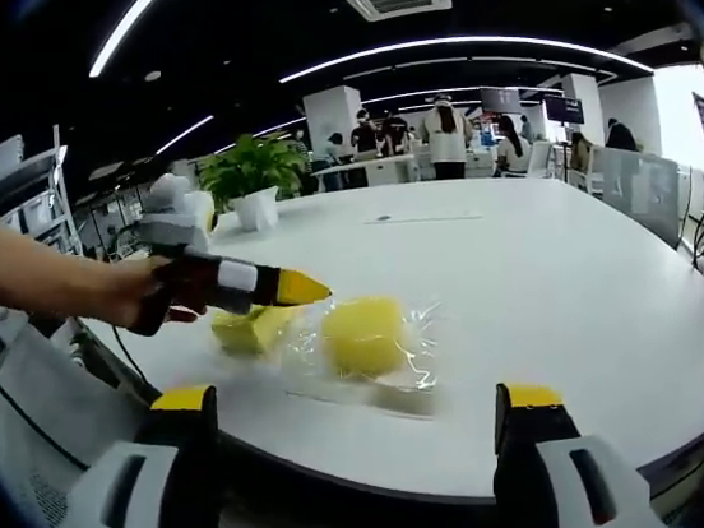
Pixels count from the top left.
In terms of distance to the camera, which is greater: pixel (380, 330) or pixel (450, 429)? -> pixel (380, 330)
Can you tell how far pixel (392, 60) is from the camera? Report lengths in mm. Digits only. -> 3968
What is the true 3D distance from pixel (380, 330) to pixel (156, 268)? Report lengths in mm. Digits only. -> 201
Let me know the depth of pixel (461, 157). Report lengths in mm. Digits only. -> 2444
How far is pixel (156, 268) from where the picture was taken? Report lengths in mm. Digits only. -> 183
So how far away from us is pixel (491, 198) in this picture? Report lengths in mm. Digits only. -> 703
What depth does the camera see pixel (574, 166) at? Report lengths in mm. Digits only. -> 2086
